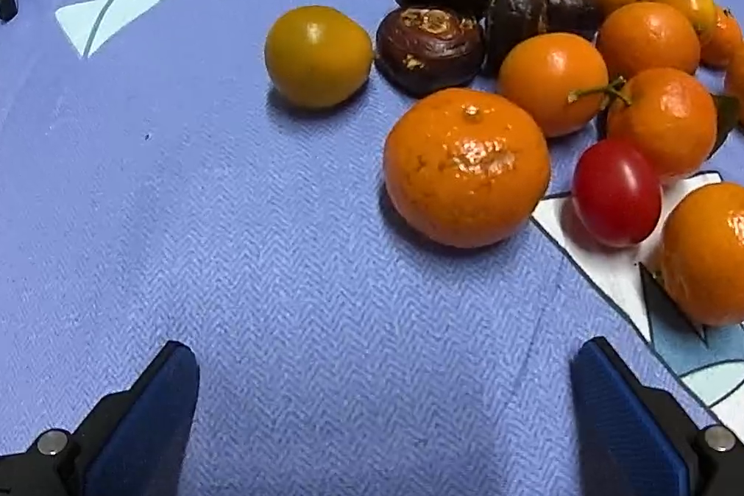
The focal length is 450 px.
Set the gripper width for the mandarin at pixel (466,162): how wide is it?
4 cm
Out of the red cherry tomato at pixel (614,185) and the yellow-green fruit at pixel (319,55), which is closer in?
the red cherry tomato
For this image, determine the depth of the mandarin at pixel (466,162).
11 cm
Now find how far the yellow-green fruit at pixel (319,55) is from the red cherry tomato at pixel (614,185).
10 cm
